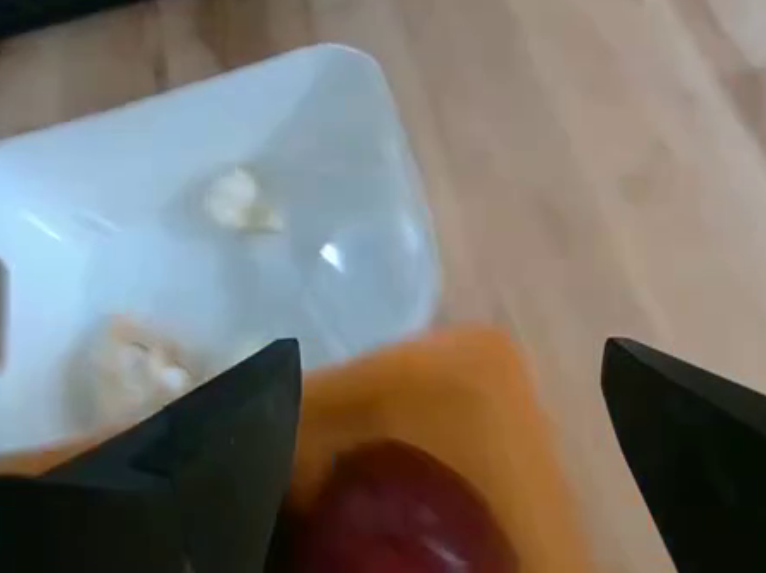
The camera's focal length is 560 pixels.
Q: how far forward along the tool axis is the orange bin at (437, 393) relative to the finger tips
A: The orange bin at (437, 393): 104 millimetres.
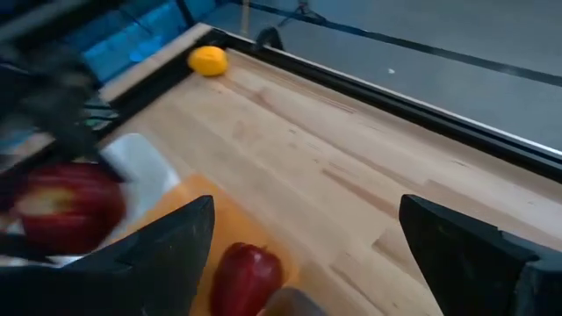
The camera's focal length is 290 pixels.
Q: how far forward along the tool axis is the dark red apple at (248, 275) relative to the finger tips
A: The dark red apple at (248, 275): 112 millimetres.
